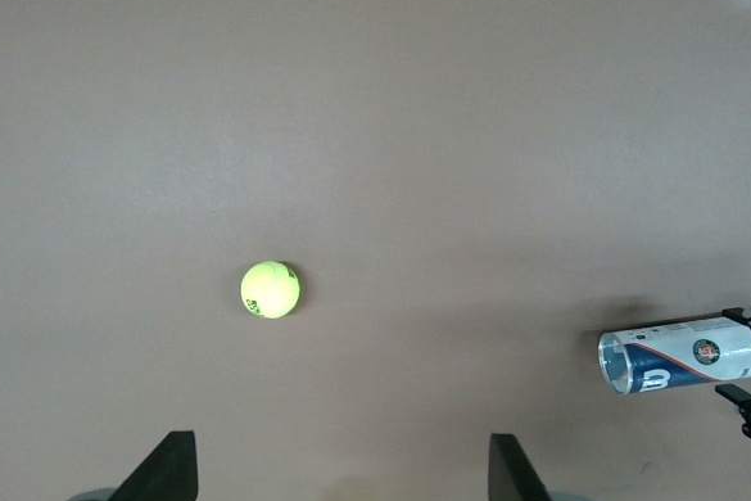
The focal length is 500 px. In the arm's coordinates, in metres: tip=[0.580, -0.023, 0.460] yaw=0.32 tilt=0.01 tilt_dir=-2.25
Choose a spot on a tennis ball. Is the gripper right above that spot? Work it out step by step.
Tennis ball: at (271, 287)
Spot straight below the gripper: (368, 289)
Gap right in the image ~ -0.113 m
Gap up in the image ~ 0.010 m
Image right, in the arm's axes = (cos(yaw), sin(yaw)) = (cos(0.32), sin(0.32)) = (0.949, 0.315)
Image up, in the arm's axes = (-sin(yaw), cos(yaw)) = (-0.315, 0.949)
Move = gap right * image right + gap up * image up = -0.113 * (0.949, 0.315) + 0.010 * (-0.315, 0.949) = (-0.110, -0.026) m
Target = tip + move = (0.580, -0.023) + (-0.110, -0.026) = (0.470, -0.049) m
Length of the move = sqrt((-0.110)**2 + (-0.026)**2) = 0.113 m
Lined up (within 0.02 m)? 0.113 >= 0.02, so no
